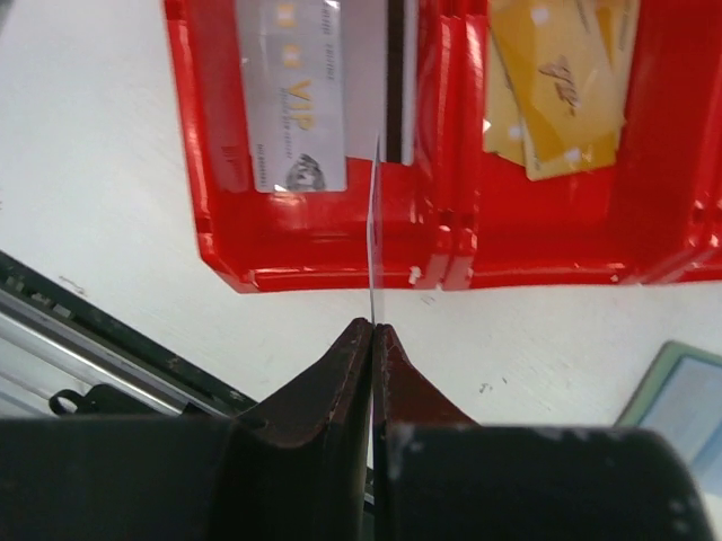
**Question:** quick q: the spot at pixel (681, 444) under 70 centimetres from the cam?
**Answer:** yes

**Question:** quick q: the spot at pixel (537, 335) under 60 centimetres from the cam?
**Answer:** yes

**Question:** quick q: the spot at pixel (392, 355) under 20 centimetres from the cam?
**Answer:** yes

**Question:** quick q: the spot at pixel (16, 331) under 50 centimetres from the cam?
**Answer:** yes

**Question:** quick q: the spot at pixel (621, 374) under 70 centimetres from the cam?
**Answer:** yes

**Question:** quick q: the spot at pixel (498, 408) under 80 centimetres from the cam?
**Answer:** yes

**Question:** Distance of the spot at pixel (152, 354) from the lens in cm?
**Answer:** approximately 34.9 centimetres

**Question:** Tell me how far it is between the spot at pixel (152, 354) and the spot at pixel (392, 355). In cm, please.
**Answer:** approximately 28.6 centimetres

